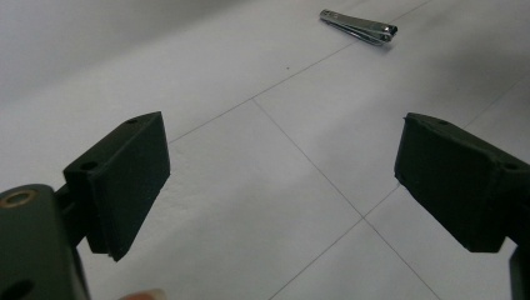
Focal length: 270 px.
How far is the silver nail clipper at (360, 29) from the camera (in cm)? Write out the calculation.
True size ≈ 5.5 cm
Edges: (322, 20), (393, 37)
Size in the image = sqrt((393 - 322)^2 + (37 - 20)^2) = 73 px
Depth = focal length * true size / size in the image = 270 * 5.5 / 73 = 20.3 cm
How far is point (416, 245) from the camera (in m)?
0.127
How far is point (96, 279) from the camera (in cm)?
11.4
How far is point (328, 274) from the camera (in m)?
0.119
